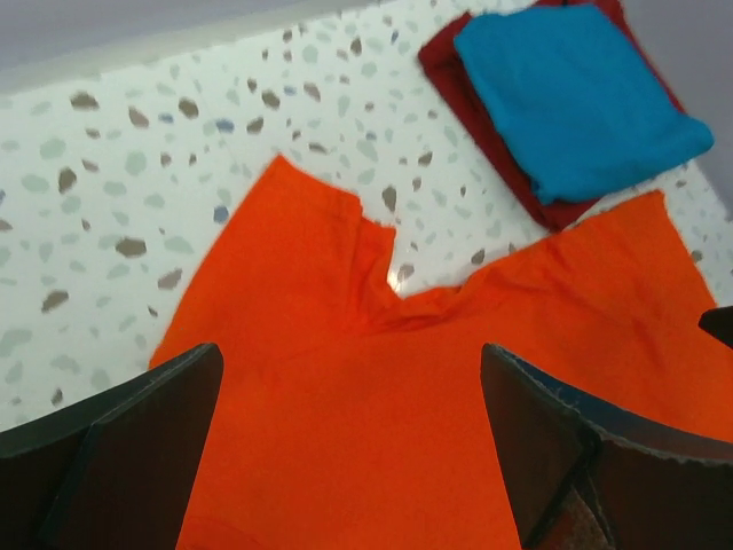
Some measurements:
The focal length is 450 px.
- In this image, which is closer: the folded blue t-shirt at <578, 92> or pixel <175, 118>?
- Pixel <175, 118> is nearer.
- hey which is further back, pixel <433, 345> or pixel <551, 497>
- I think pixel <433, 345>.
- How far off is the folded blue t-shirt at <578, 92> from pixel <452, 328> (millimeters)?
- Best guess: 264 mm.
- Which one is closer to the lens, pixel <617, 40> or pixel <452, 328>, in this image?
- It's pixel <452, 328>.
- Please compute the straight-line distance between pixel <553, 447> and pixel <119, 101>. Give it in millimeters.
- Around 405 mm, point to point.
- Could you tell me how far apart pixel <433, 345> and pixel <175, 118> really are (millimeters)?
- Close to 286 mm.
